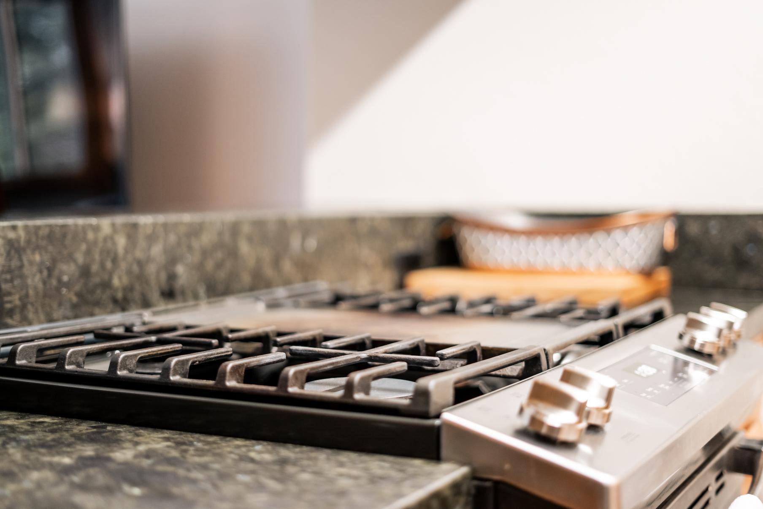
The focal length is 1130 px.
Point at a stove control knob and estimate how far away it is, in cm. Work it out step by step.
Location: (556, 410)
Opposite edges: (527, 395), (585, 425)
Span in the image = sqrt((585 - 527)**2 + (425 - 395)**2) = 65 px
Actual span ~ 5.0 cm
Distance from the camera = focal length * actual span / span in the image = 1130 * 5.0 / 65 = 86.9 cm
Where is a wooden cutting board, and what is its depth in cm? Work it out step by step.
Location: (540, 285)
Opposite edges: (405, 280), (668, 287)
Span in the image = sqrt((668 - 405)**2 + (287 - 280)**2) = 263 px
Actual span ~ 37.5 cm
Distance from the camera = focal length * actual span / span in the image = 1130 * 37.5 / 263 = 161.1 cm
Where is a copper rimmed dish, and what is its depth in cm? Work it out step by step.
Location: (564, 241)
Opposite edges: (456, 241), (675, 241)
Span in the image = 675 - 456 = 219 px
Actual span ~ 32.2 cm
Distance from the camera = focal length * actual span / span in the image = 1130 * 32.2 / 219 = 166.1 cm
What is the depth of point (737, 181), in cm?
163.1
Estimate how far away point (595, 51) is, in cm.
173.9
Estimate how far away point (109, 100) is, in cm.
164.7
